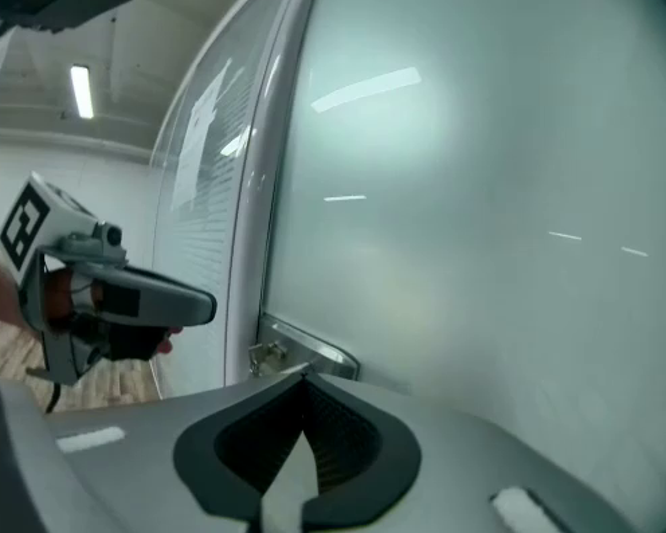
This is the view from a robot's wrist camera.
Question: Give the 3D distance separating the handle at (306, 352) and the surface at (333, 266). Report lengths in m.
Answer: 0.110 meters

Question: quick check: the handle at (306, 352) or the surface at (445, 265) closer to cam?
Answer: the surface at (445, 265)

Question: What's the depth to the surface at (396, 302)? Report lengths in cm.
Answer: 19.0 centimeters

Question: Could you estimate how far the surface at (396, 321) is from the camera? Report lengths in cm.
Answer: 18.9 centimeters

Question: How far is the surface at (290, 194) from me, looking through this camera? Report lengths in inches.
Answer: 10.8 inches

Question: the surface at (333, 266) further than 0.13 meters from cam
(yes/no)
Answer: yes

